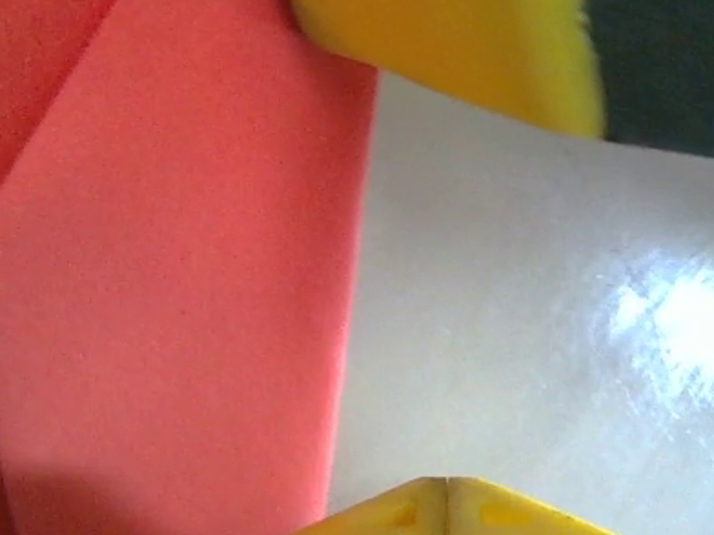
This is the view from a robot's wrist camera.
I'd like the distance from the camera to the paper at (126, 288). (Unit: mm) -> 79 mm.
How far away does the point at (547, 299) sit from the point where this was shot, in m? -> 0.125 m.
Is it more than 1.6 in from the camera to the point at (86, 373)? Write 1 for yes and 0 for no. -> 1
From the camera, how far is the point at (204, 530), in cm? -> 9.0 cm.
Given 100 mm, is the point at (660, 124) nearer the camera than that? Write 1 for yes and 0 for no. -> 1
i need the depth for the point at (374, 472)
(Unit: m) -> 0.107 m.
